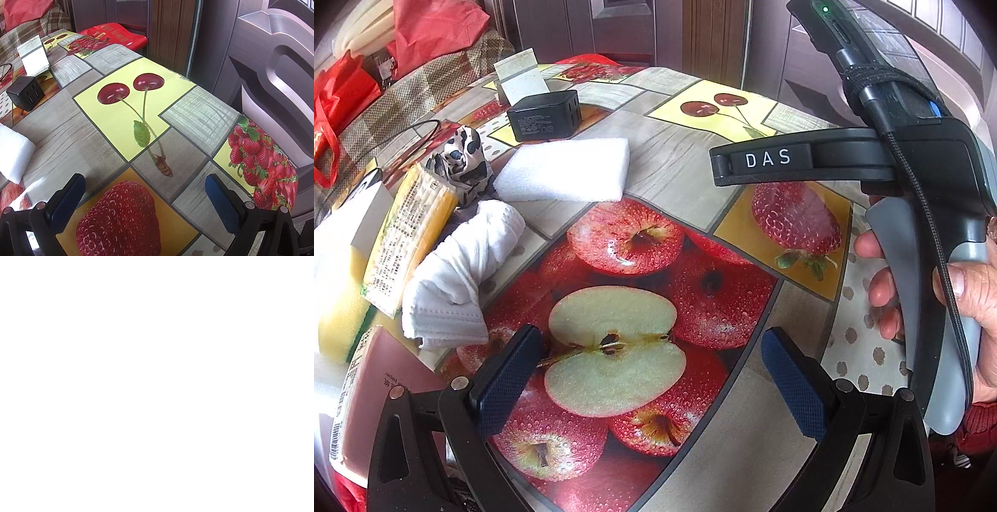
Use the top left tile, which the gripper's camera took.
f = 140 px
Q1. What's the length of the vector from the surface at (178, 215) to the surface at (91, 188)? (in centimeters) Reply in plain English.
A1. My estimate is 7.2cm.

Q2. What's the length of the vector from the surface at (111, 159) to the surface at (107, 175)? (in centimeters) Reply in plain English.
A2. My estimate is 1.4cm.

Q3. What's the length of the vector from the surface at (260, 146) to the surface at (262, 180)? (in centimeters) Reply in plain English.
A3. My estimate is 3.9cm.

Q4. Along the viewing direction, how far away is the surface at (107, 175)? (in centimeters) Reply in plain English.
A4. Roughly 10.8cm from the viewpoint.

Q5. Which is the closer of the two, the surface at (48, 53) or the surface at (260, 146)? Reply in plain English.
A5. It's the surface at (260, 146).

